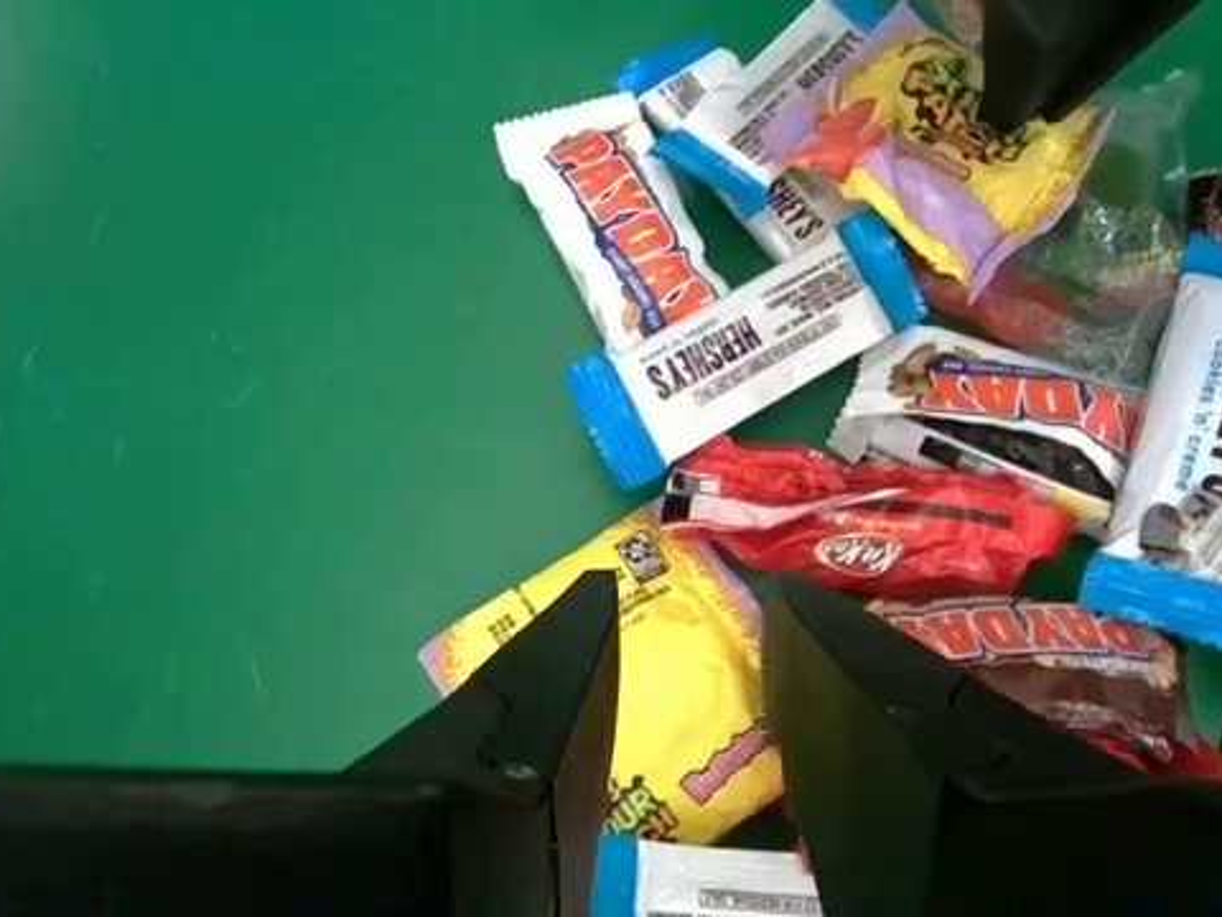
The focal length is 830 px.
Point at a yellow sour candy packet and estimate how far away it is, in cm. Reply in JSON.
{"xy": [971, 187], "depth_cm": 20.1}
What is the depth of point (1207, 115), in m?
0.228
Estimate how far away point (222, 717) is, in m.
0.209
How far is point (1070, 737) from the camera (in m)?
0.062
